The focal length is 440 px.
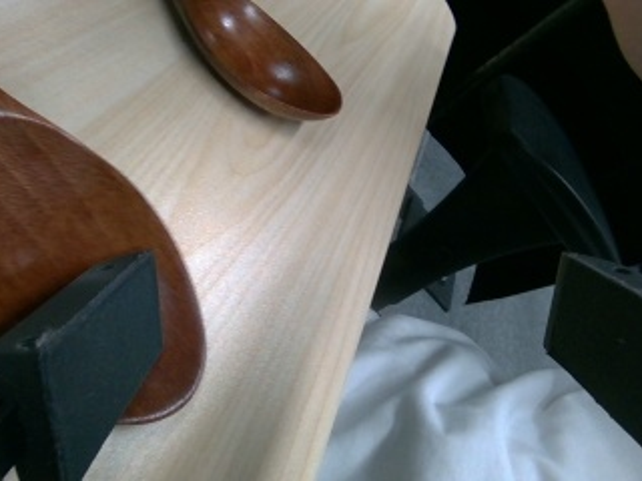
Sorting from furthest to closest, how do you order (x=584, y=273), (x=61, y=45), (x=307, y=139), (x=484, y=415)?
(x=484, y=415)
(x=307, y=139)
(x=61, y=45)
(x=584, y=273)

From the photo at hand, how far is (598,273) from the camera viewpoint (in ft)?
0.243

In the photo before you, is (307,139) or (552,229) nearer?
(307,139)

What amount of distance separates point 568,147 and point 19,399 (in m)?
0.387

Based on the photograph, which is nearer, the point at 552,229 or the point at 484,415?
the point at 484,415

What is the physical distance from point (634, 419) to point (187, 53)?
150 mm

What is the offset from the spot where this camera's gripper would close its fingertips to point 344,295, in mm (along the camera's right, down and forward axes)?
(0, 12, 42)

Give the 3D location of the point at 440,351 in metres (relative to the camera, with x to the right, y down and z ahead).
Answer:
(0.072, 0.067, 0.264)

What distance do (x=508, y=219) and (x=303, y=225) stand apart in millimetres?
236

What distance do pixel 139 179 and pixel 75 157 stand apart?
25 mm

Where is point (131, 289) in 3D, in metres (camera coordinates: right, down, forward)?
(-0.033, 0.009, 0.076)

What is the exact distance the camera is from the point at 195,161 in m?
0.131

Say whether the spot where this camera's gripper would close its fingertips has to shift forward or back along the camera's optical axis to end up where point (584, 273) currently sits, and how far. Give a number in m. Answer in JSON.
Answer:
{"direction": "back", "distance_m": 0.036}

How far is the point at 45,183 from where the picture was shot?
84 millimetres

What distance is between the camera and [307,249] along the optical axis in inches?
5.95

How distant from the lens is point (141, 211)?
0.099 m

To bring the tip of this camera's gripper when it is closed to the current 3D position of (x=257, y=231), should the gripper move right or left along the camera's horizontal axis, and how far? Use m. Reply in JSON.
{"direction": "left", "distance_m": 0.028}

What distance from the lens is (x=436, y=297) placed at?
1.316 meters

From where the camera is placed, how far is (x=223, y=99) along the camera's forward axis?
147mm

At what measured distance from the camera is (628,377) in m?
0.069

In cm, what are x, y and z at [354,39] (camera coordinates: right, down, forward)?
(1.7, -10.6, 22.8)

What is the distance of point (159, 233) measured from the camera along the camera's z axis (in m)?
0.101

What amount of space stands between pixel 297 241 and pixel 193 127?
0.050 m

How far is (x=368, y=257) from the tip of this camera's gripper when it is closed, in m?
0.060

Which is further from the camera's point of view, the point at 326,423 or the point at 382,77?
the point at 382,77

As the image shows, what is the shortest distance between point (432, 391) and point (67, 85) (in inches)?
8.07

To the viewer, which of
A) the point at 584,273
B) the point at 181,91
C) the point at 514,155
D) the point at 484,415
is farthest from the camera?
the point at 514,155
